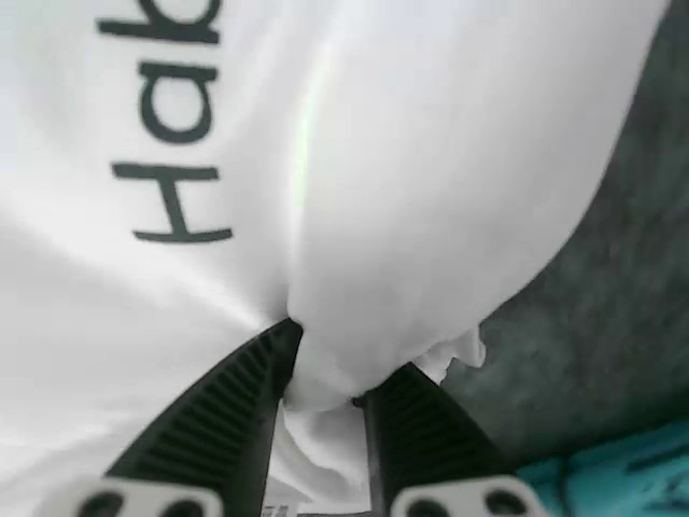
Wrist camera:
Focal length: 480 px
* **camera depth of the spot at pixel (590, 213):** 10.6 cm
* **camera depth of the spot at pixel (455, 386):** 13.5 cm
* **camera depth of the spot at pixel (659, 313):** 11.9 cm
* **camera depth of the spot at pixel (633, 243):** 11.0 cm
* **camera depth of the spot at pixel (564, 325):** 12.3 cm
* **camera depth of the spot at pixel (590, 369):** 12.9 cm
